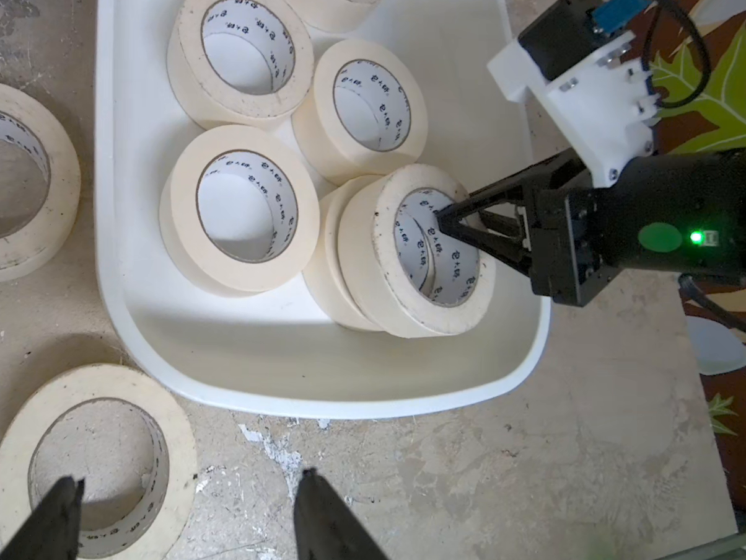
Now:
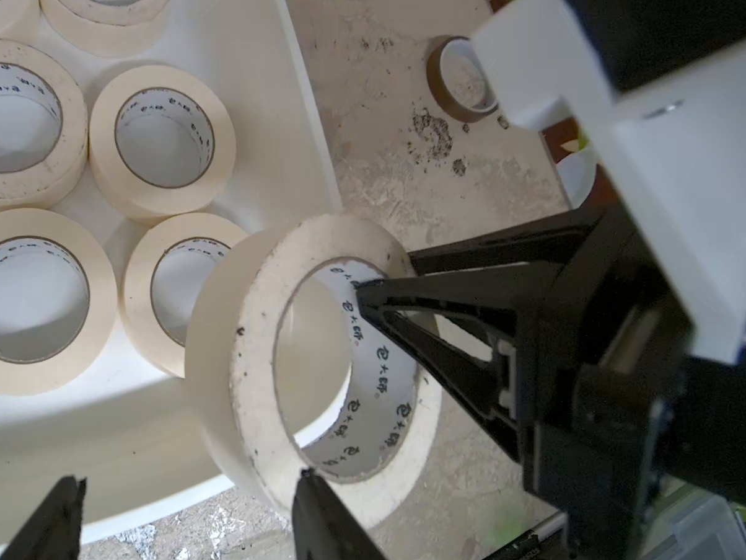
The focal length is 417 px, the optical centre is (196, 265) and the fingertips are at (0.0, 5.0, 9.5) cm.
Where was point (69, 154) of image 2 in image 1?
[296, 93]
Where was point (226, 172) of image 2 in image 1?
[415, 153]
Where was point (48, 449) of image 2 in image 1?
[227, 351]
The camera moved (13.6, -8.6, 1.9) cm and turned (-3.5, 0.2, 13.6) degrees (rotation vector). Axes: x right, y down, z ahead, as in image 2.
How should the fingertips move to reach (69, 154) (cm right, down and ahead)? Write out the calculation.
Match in image 1: (296, 93)
Lens distortion: small
Corrected for the turn = (296, 93) rotated by (3.5, -0.2, -13.6) degrees = (250, 43)
Parallax in x = 250 - 69 = 181 px
Pixels from centre = 250 - 196 = 54 px
Depth = (focal length * move right - pixels from centre * move ahead) / parallax = (417 * 13.6 - 54 * 1.9) / 181 = (5671.2 - 102.6) / 181 = 5568.6 / 181 = 30.8 cm
Right of the camera ~ -9.4 cm
Down from the camera ~ -7.7 cm
Offset = (right, down, depth) - fingertips = (-9.4, -7.7, 30.8) - (0.0, 5.0, 9.5) = (-9.4, -12.7, 21.3) cm
Would closing now pinch that exact spot? no
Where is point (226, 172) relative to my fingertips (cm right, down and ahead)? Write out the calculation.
Match in image 1: (415, 153)
Lens distortion: small
Corrected for the turn = (415, 153) rotated by (3.5, -0.2, -13.6) degrees = (382, 76)
Parallax in x = 382 - 226 = 156 px
Pixels from centre = 382 - 196 = 186 px
Depth = (focal length * move right - pixels from centre * move ahead) / parallax = (417 * 13.6 - 186 * 1.9) / 156 = (5671.2 - 353.4) / 156 = 5317.8 / 156 = 34.1 cm
Right of the camera ~ 2.5 cm
Down from the camera ~ -7.2 cm
Offset = (right, down, depth) - fingertips = (2.5, -7.2, 34.1) - (0.0, 5.0, 9.5) = (2.5, -12.2, 24.6) cm
Would closing now pinch that exact spot? no
